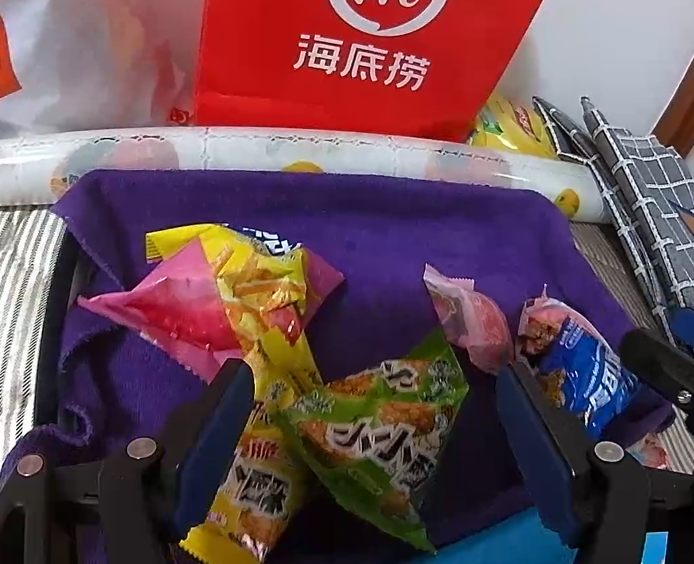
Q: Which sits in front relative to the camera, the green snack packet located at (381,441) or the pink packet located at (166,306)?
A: The green snack packet is nearer the lens.
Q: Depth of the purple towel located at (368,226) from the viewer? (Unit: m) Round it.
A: I'd estimate 0.27 m.
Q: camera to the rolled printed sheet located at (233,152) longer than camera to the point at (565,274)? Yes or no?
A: No
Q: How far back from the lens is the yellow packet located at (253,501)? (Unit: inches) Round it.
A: It's roughly 4 in from the lens.
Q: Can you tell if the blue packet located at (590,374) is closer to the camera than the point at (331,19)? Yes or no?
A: Yes
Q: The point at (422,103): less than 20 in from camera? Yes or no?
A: Yes
